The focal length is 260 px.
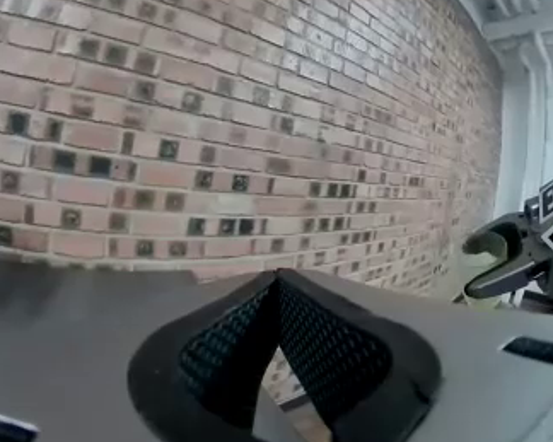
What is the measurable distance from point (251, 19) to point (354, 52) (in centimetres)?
40.6

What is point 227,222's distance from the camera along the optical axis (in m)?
0.677

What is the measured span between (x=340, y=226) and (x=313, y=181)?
220mm

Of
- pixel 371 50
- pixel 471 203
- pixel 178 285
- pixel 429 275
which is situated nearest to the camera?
pixel 178 285

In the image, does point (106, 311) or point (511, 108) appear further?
point (511, 108)

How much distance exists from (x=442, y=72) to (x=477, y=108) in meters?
0.699

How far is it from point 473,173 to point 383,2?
1.503m

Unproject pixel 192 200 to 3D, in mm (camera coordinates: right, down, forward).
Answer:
(-202, -43, 609)

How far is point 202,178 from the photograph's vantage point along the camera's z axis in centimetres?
60.4

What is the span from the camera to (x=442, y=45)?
105.3 cm

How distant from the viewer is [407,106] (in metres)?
0.969

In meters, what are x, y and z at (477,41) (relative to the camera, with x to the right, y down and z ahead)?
(1.621, -1.279, 1.361)

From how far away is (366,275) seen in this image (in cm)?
109.8

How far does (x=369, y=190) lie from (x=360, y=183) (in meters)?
0.064

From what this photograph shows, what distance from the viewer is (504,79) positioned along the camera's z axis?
1938mm

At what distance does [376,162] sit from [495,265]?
711 millimetres

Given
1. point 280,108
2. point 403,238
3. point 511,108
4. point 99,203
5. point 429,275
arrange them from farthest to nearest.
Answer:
point 511,108 → point 429,275 → point 403,238 → point 280,108 → point 99,203

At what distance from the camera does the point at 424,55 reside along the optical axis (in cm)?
96.5

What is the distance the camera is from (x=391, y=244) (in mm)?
1154

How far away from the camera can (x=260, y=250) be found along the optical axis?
2.492 ft

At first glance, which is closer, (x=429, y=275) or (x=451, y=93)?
(x=451, y=93)

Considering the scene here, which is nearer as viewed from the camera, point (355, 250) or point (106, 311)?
point (106, 311)

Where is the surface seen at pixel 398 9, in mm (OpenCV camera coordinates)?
(551, -883, 794)
